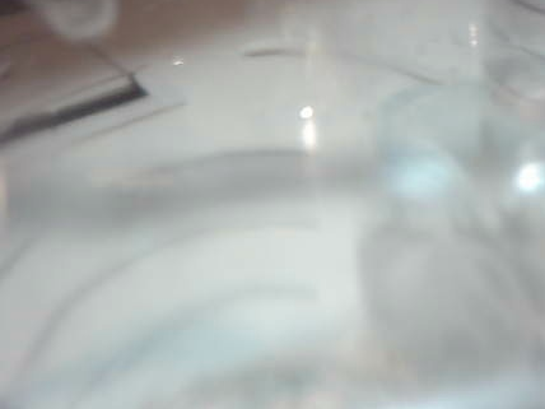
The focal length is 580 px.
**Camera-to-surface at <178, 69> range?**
Close to 31.7 centimetres.

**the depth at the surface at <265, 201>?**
Maybe 23.0 centimetres.

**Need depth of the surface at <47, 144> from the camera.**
Looks like 26.9 centimetres.

